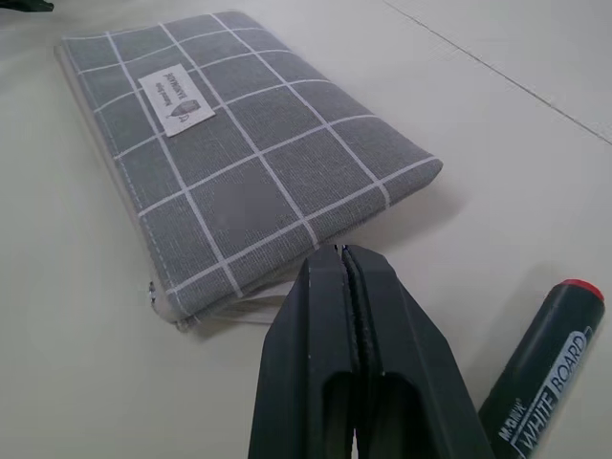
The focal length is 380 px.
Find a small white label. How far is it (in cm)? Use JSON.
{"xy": [182, 107], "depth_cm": 18.5}
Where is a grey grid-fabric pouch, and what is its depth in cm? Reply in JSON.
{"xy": [232, 198], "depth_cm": 15.2}
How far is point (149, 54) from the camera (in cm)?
22.0
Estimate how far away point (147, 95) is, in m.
0.193
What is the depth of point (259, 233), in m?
0.142
